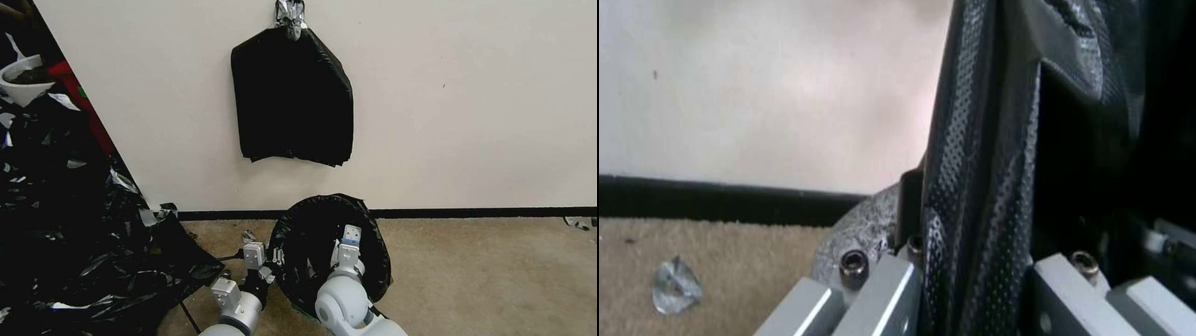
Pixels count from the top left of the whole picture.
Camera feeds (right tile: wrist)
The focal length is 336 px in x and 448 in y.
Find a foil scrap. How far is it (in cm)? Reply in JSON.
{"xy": [674, 285], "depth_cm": 39.9}
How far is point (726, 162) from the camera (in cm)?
42.8
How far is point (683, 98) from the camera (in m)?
0.38
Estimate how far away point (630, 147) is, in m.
0.38
